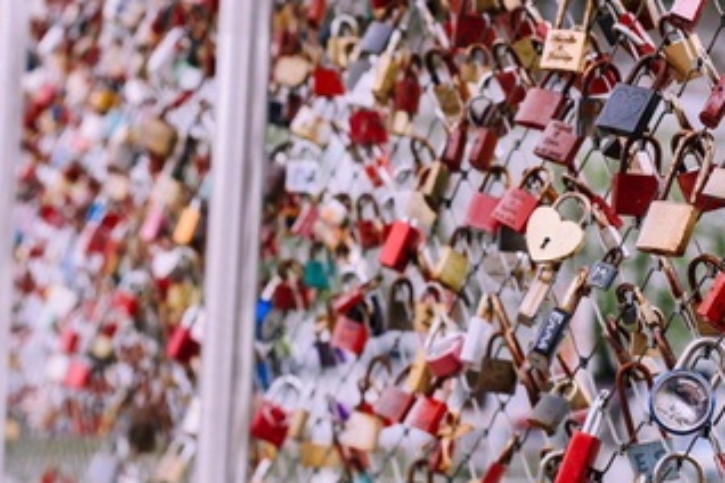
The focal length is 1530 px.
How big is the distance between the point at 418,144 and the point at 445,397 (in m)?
0.27

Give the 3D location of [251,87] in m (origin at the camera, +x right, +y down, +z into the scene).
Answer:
(-0.15, -0.20, 2.01)

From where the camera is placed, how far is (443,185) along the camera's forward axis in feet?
5.00

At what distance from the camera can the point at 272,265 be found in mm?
2032

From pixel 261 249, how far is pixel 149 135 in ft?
1.68

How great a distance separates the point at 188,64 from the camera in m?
2.42

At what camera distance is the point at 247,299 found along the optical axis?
6.54ft

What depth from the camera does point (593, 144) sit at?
128 cm

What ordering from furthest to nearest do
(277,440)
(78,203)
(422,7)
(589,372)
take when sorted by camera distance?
1. (78,203)
2. (277,440)
3. (422,7)
4. (589,372)

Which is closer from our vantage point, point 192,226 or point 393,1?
point 393,1

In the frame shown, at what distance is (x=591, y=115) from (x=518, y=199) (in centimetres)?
10

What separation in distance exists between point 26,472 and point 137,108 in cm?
114

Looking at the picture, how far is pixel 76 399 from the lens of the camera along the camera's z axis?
3.14 meters

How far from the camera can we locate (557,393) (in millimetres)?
1322

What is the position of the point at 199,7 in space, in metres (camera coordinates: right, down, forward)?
(-0.25, -0.36, 2.37)

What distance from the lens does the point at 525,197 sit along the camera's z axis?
4.39 feet

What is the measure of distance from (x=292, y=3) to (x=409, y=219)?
55 centimetres

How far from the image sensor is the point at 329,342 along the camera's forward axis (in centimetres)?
181

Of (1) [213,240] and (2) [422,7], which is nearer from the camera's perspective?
(2) [422,7]

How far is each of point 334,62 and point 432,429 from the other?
0.53m

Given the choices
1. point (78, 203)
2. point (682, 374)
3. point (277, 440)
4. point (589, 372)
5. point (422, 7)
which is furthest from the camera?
point (78, 203)

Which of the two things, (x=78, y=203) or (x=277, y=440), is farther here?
(x=78, y=203)

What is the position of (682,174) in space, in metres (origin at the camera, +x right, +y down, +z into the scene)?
(0.24, -0.05, 1.17)
